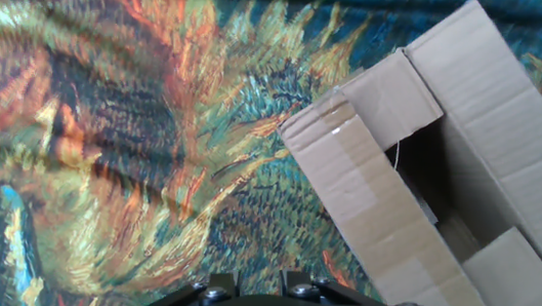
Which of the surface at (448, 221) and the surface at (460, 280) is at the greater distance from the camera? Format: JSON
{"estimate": "surface at (448, 221)"}

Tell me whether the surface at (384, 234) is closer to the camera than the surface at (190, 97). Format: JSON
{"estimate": true}

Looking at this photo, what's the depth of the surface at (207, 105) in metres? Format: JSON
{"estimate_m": 0.484}

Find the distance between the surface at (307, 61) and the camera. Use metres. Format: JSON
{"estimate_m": 0.484}

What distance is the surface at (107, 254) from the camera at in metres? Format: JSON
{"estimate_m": 0.479}

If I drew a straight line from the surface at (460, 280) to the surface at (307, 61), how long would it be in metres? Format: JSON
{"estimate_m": 0.263}

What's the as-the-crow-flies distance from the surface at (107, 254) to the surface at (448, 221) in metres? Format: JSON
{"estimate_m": 0.348}

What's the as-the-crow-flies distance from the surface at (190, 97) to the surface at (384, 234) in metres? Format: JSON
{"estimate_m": 0.255}

